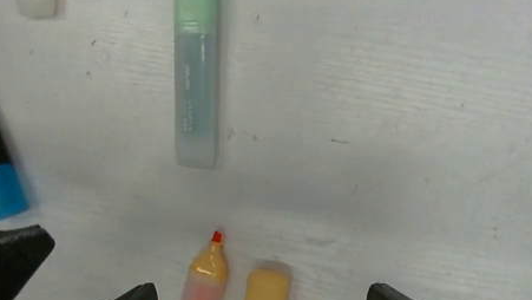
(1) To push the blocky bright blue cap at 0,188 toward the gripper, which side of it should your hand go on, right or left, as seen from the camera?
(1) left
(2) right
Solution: (1) left
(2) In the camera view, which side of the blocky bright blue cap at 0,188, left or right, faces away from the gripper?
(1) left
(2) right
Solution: (1) left
